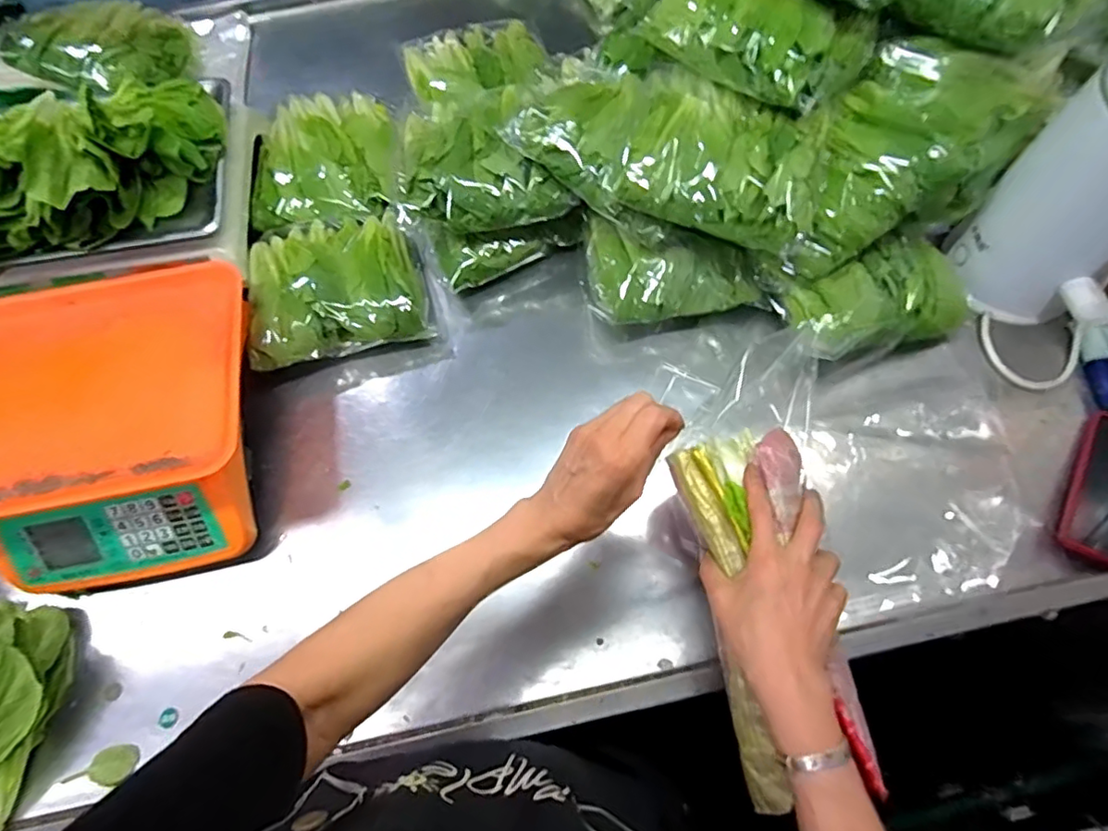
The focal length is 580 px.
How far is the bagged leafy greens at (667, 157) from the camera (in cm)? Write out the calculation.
Opposite edges: (503, 136), (787, 218)
Physical span ≈ 30.4 cm
Span in the image = sqrt((787 - 503)^2 + (218 - 136)^2) = 296 px
Depth = focal length * physical span / span in the image = 580 * 30.4 / 296 = 59.6 cm
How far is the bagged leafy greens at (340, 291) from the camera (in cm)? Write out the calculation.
Opposite edges: (248, 319), (426, 282)
Physical span ≈ 21.2 cm
Span in the image = sqrt((426 - 248)^2 + (319 - 282)^2) = 182 px
Depth = focal length * physical span / span in the image = 580 * 21.2 / 182 = 67.6 cm
